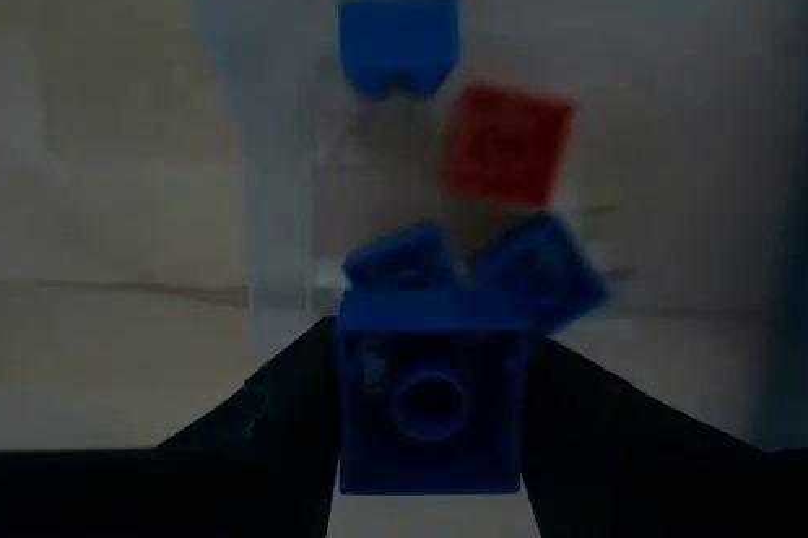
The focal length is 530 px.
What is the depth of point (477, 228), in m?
0.19
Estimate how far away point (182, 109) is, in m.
0.18
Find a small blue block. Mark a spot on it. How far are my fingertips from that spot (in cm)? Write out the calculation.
Where the fingertips would meet: at (427, 338), depth ≈ 10.9 cm
Small blue block: at (537, 269), depth ≈ 16.6 cm
Forward = object depth - fingertip depth = 16.6 - 10.9 = 5.7 cm
Right of the fingertips ≈ 4.0 cm
Down from the fingertips ≈ -1.2 cm
Distance = √(forward² + right² + down²) = √(5.7² + 4.0² + (-1.2)²) = 7.1 cm
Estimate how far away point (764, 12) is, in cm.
17.1
